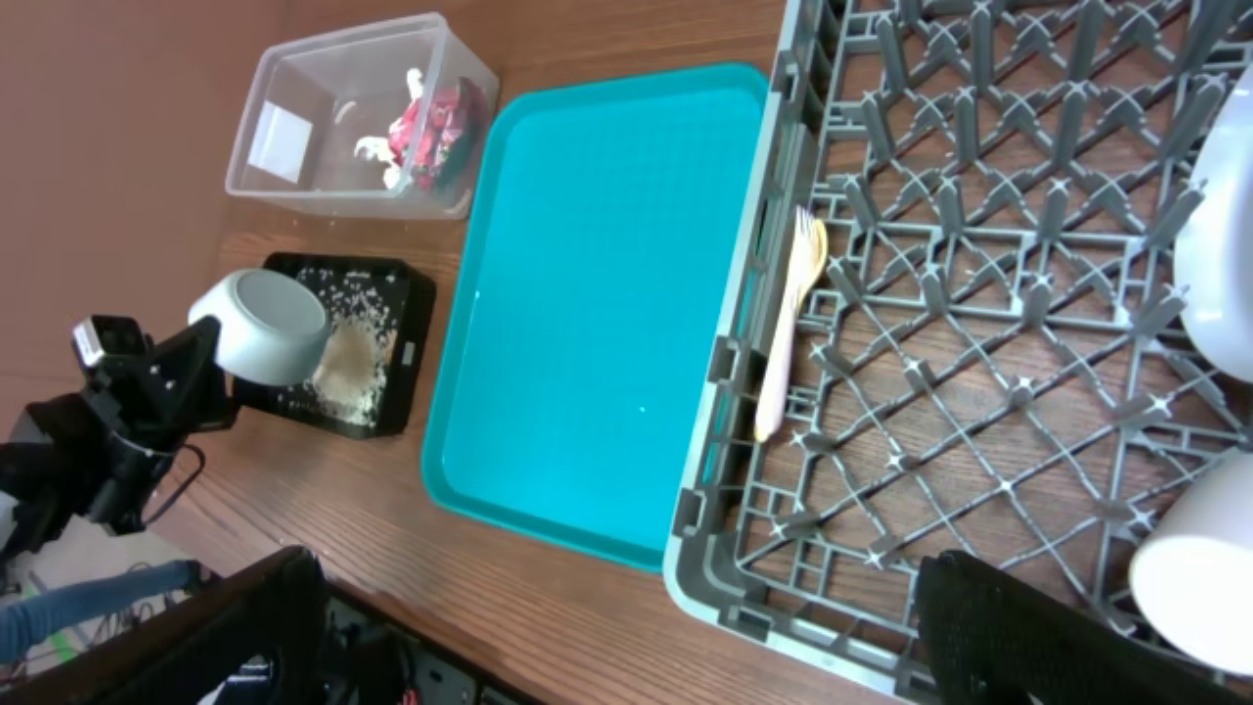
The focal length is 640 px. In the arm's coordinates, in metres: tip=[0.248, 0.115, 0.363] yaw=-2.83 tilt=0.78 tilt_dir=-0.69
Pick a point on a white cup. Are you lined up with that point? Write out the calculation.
White cup: pixel (1195, 559)
Spot straight below the gripper: (890, 506)
Error right in the image ≈ 0.124 m
Error up in the image ≈ -0.015 m
Image right, in the arm's axes = (cos(yaw), sin(yaw)) = (cos(-2.83), sin(-2.83)) = (-0.952, -0.307)
Image up, in the arm's axes = (-sin(yaw), cos(yaw)) = (0.307, -0.952)
Move = error right · image right + error up · image up = 0.124 · (-0.952, -0.307) + (-0.015) · (0.307, -0.952) = (-0.123, -0.024) m
Goal = tip + move = (0.248, 0.115) + (-0.123, -0.024) = (0.125, 0.091) m
Length of the move = √((-0.123)² + (-0.024)²) = 0.125 m
Lined up (within 0.02 m)? 0.125 ≥ 0.02, so no
